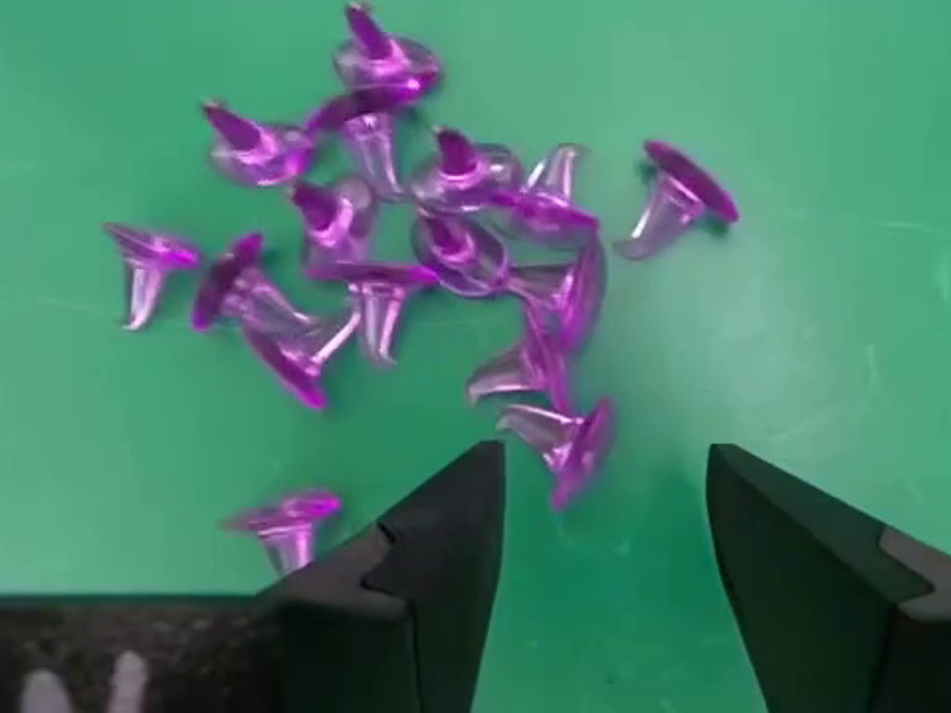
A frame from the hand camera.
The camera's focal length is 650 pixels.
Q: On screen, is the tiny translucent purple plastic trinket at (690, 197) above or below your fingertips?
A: Above
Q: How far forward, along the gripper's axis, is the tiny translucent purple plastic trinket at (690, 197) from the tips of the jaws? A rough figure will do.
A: 0.04 metres
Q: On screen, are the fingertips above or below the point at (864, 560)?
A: Above
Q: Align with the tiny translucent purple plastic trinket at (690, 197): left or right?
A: Right
